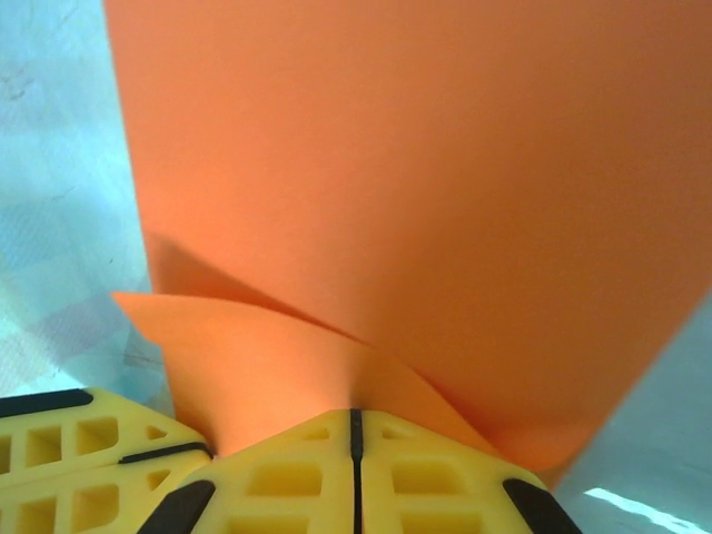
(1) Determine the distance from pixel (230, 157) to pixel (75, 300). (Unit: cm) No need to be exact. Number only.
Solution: 10
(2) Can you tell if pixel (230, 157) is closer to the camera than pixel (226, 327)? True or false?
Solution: true
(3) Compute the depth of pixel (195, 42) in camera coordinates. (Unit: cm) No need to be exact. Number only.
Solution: 7
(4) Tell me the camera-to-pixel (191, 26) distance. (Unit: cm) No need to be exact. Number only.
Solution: 7
